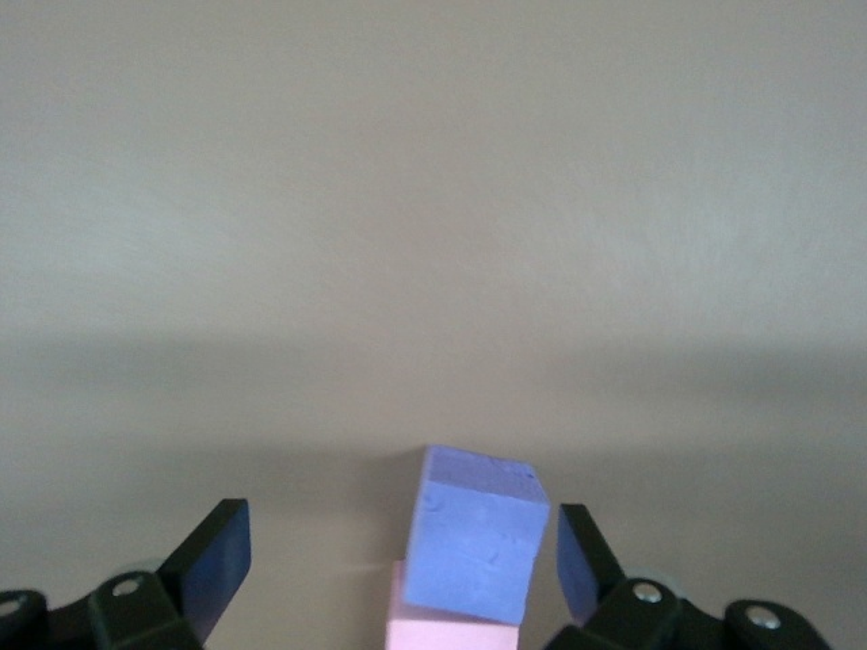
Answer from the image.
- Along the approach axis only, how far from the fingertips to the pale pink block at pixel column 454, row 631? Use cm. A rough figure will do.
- 7 centimeters more.
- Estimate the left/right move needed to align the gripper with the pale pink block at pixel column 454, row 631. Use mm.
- About 18 millimeters to the right, I think.
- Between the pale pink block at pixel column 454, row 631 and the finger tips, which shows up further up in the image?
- The finger tips are further up in the image.
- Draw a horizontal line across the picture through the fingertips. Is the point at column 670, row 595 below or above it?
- In the picture, the point at column 670, row 595 is below the fingertips.
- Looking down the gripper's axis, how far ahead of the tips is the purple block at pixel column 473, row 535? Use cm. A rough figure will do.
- Looks like 7 centimeters.
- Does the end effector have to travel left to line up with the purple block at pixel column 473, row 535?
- No
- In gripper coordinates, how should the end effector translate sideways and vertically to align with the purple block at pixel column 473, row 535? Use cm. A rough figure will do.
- You'd move 3 centimeters to the right and 4 centimeters down.
